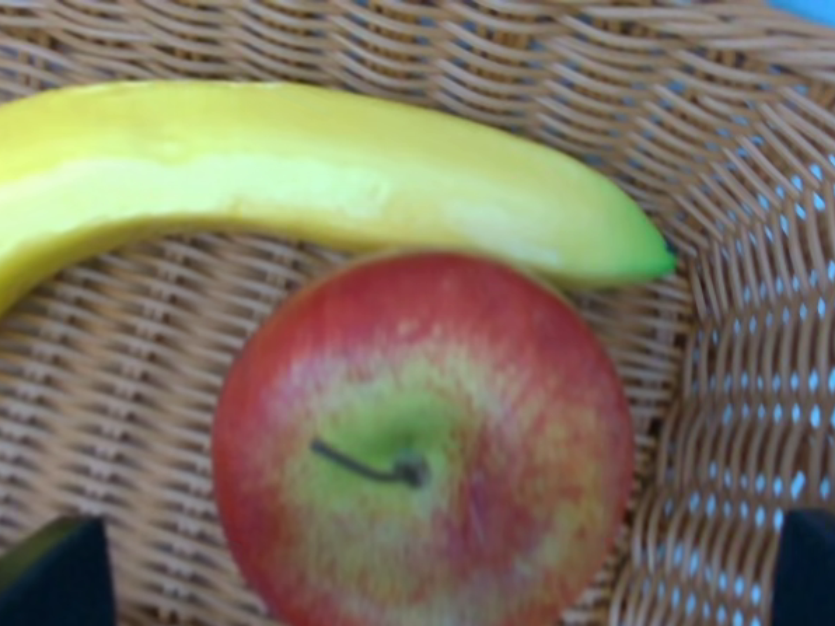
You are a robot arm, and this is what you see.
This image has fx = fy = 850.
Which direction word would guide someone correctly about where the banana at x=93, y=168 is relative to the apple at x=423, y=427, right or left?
left
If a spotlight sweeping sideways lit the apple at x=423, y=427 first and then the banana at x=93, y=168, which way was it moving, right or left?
left
